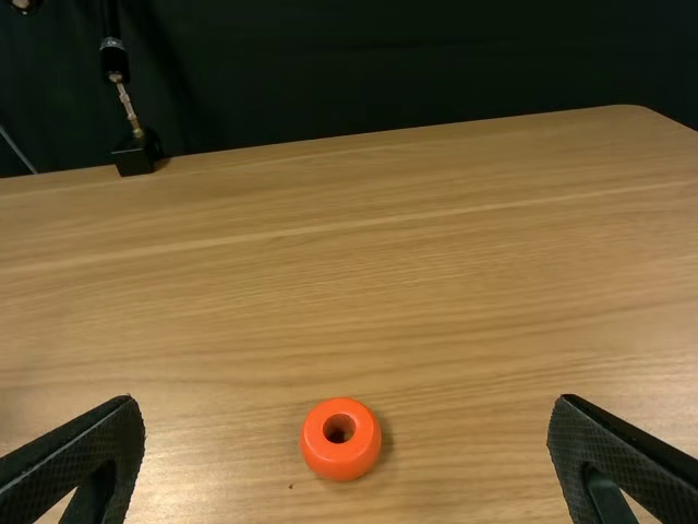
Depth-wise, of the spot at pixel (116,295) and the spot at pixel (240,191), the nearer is the spot at pixel (116,295).
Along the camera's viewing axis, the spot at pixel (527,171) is 465 millimeters out.
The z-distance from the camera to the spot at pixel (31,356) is 314 millimeters.
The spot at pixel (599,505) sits 78 millimeters from the camera.
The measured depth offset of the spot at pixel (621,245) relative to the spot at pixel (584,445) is 272 millimeters.
